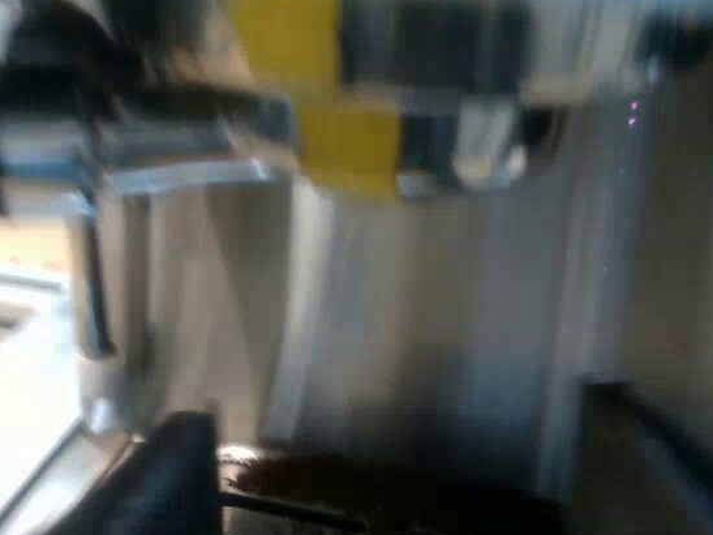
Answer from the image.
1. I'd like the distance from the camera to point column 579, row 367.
Point column 579, row 367 sits about 220 mm away.
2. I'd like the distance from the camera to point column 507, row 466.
Point column 507, row 466 sits about 236 mm away.
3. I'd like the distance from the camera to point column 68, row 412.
Point column 68, row 412 sits about 284 mm away.
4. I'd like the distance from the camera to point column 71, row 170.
Point column 71, row 170 sits about 122 mm away.
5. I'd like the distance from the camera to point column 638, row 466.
Point column 638, row 466 sits about 95 mm away.
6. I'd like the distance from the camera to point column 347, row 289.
Point column 347, row 289 sits about 223 mm away.
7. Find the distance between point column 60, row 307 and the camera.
Estimated at 340 mm.
